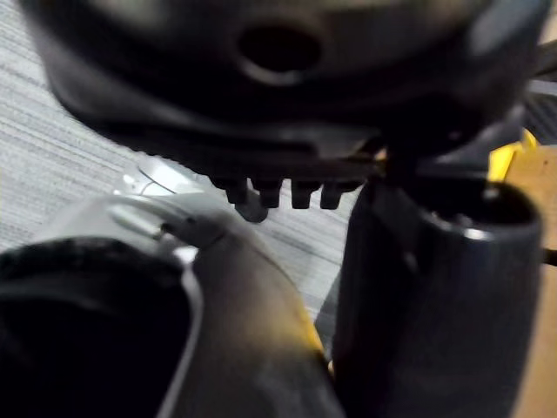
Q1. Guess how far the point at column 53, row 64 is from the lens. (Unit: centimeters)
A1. around 4.9 cm

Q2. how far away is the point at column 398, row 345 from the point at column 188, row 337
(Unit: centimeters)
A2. around 7.0 cm

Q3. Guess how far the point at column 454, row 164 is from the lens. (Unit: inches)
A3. around 2.1 in

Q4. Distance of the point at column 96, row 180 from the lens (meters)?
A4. around 0.512 m

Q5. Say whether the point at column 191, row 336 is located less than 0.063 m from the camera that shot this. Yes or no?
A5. no

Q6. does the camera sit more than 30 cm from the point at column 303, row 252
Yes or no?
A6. yes

